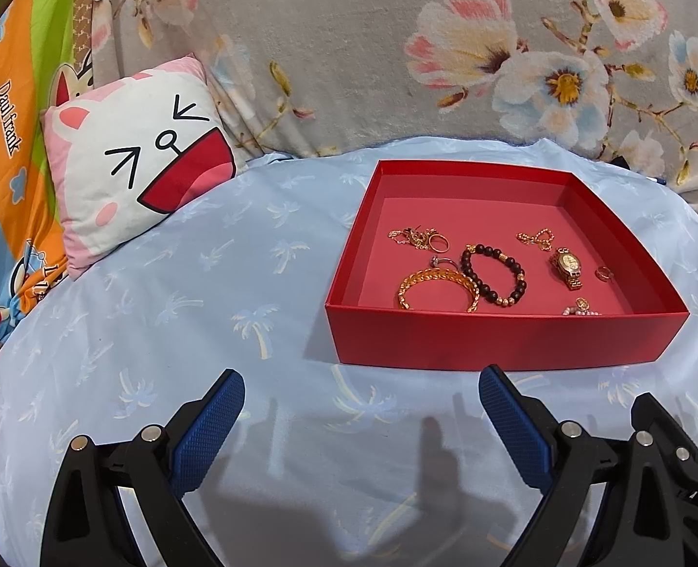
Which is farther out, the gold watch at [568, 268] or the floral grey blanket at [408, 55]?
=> floral grey blanket
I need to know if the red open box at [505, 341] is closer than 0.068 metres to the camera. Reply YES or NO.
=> NO
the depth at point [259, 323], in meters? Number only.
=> 0.214
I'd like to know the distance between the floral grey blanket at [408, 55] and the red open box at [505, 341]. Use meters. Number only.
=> 0.439
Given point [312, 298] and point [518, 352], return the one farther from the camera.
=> point [312, 298]
